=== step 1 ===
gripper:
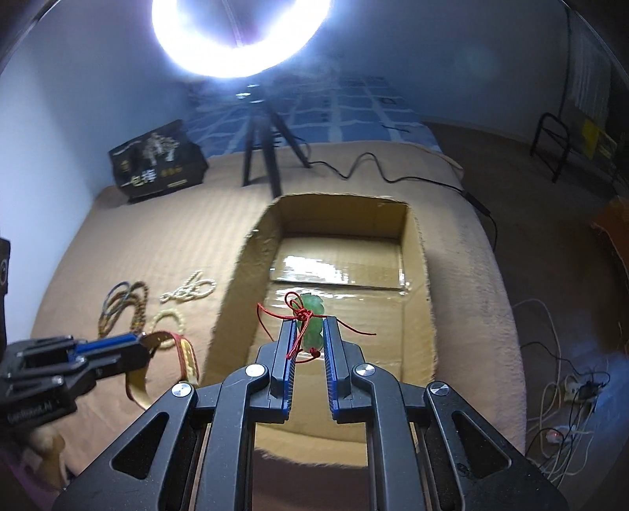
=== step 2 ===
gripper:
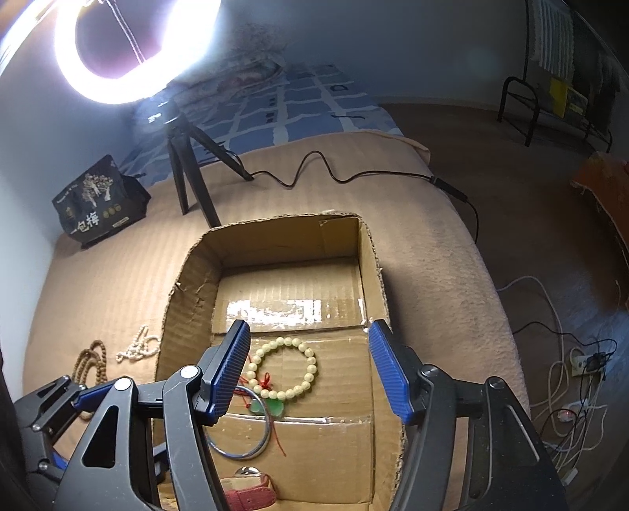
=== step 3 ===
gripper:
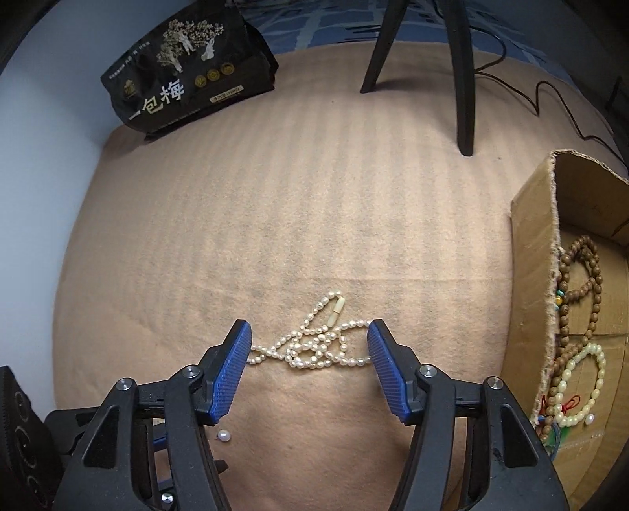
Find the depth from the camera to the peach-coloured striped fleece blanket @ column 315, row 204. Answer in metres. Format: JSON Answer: {"result_m": 0.166}
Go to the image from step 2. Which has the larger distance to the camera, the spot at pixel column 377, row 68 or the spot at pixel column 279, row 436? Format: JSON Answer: {"result": "spot at pixel column 377, row 68"}
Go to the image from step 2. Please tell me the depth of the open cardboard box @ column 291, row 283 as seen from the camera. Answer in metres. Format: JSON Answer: {"result_m": 0.246}
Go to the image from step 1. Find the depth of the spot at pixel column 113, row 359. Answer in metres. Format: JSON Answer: {"result_m": 0.099}
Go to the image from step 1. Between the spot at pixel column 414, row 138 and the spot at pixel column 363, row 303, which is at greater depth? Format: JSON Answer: {"result": "spot at pixel column 414, row 138"}
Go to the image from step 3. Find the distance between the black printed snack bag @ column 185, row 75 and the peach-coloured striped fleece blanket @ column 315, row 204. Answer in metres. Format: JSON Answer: {"result_m": 0.252}
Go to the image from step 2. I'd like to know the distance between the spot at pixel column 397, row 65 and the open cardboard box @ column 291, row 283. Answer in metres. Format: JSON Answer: {"result_m": 1.605}
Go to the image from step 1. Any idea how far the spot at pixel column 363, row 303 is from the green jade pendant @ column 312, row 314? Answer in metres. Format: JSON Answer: {"result_m": 0.149}
